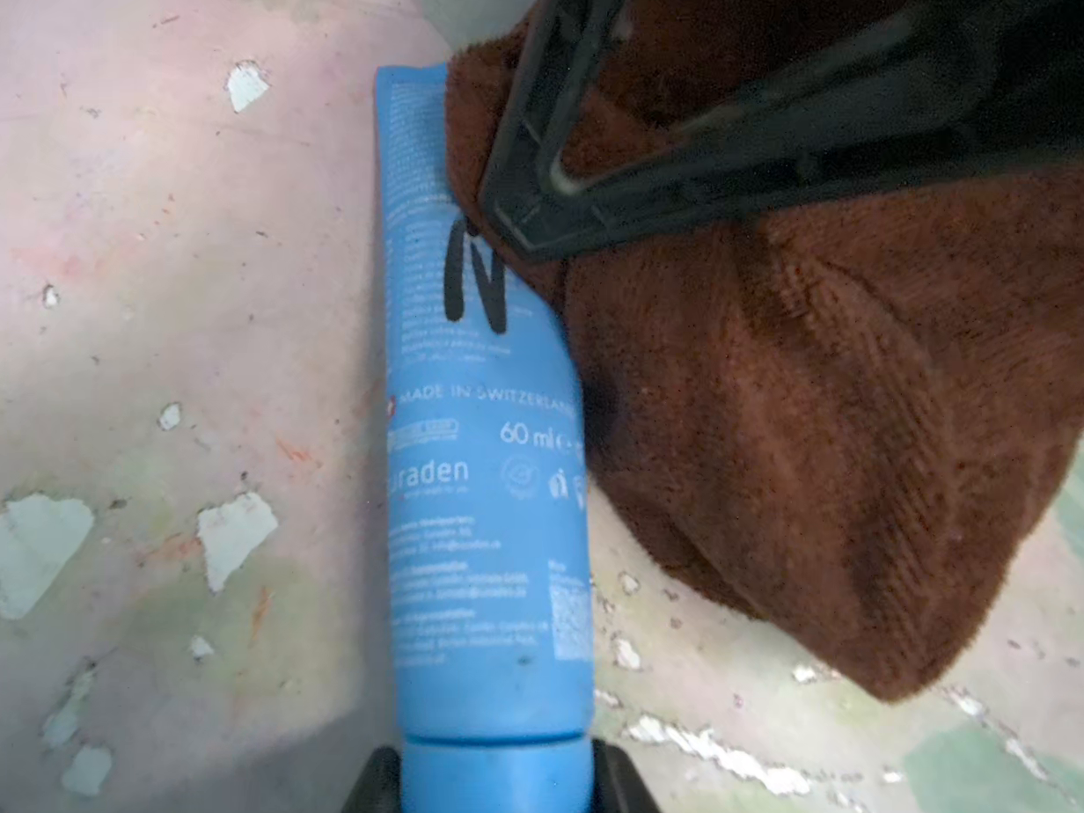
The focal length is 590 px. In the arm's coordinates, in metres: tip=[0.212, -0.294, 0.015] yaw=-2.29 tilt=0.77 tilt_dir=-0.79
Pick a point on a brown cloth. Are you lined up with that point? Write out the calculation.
Brown cloth: at (859, 421)
Spot straight below the gripper: (497, 750)
Gap right in the image: about 0.047 m
Gap up in the image: about 0.042 m
Image right, in the arm's axes = (cos(yaw), sin(yaw)) = (cos(-2.29), sin(-2.29)) = (-0.659, -0.752)
Image up, in the arm's axes = (-sin(yaw), cos(yaw)) = (0.752, -0.659)
Move = gap right * image right + gap up * image up = 0.047 * (-0.659, -0.752) + 0.042 * (0.752, -0.659) = (0.001, -0.063) m
Goal = tip + move = (0.212, -0.294) + (0.001, -0.063) = (0.213, -0.357) m
Distance to move = sqrt(0.001^2 + (-0.063)^2) = 0.063 m
Lined up (within 0.02 m)? 0.063 >= 0.02, so no
